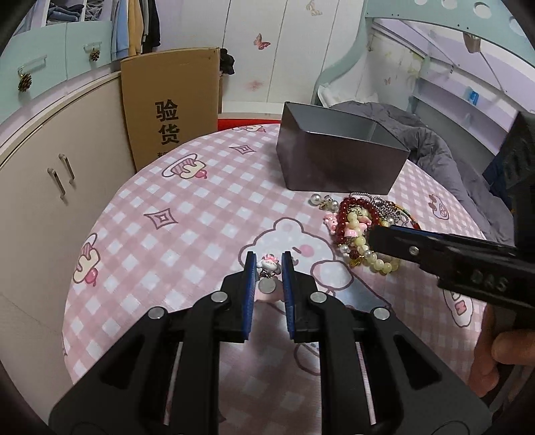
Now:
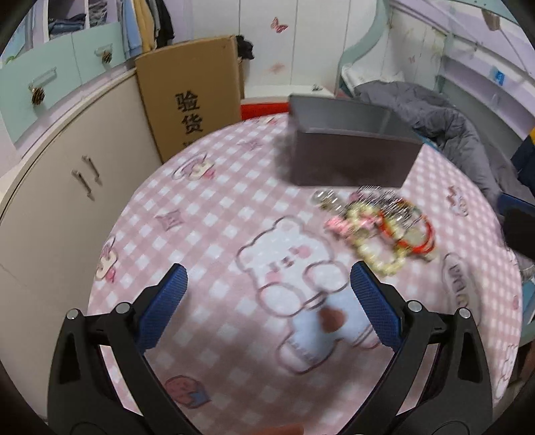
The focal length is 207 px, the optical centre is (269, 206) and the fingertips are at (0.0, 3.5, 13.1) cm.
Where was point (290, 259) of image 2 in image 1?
[295, 258]
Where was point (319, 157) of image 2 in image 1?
[315, 162]
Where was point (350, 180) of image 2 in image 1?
[340, 186]
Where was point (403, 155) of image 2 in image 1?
[391, 162]
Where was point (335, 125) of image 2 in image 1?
[330, 131]
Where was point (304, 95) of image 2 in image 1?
[298, 103]
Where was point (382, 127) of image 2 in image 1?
[367, 138]
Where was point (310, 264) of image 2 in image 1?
[315, 262]
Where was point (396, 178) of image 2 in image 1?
[383, 185]
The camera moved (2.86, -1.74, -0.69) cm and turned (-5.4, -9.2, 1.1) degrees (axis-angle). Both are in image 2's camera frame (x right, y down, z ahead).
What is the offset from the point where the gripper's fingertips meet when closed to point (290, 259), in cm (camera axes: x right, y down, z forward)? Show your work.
In image 1: (295, 258)
Lens distortion: small
Corrected for the turn = (295, 258) rotated by (5.4, 9.2, -1.1) degrees = (330, 238)
Shift in x = 330 - 290 = 40 px
Pixels from centre = 330 - 269 = 61 px
Depth = (focal length · move right - pixels from centre · move ahead) / shift = (207 · 2.86 - 61 · (-0.69)) / 40 = (592.02 - (-42.09)) / 40 = 634.11 / 40 = 15.9 cm
Right of the camera = (x - centre x) · depth / focal length = (290 - 269) · 15.9 / 207 = 1.6 cm
Down from the camera = (y - centre y) · depth / focal length = (259 - 206) · 15.9 / 207 = 4.1 cm
From the fingertips = (right, down, depth) - fingertips = (1.6, 4.1, 15.9) - (0.0, 3.5, 13.1) = (1.6, 0.6, 2.8) cm
Would closing now pinch that exact spot? no
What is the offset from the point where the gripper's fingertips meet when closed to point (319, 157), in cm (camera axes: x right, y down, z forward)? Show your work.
In image 1: (315, 162)
Lens distortion: small
Corrected for the turn = (315, 162) rotated by (5.4, 9.2, -1.1) degrees = (352, 137)
Shift in x = 352 - 319 = 33 px
Pixels from centre = 352 - 269 = 83 px
Depth = (focal length · move right - pixels from centre · move ahead) / shift = (207 · 2.86 - 83 · (-0.69)) / 33 = (592.02 - (-57.27)) / 33 = 649.29 / 33 = 19.7 cm
Right of the camera ≈ 5.0 cm
Down from the camera ≈ -4.8 cm
From the fingertips = (right, down, depth) - fingertips = (5.0, -4.8, 19.7) - (0.0, 3.5, 13.1) = (5.0, -8.3, 6.6) cm
Would closing now pinch that exact spot? no
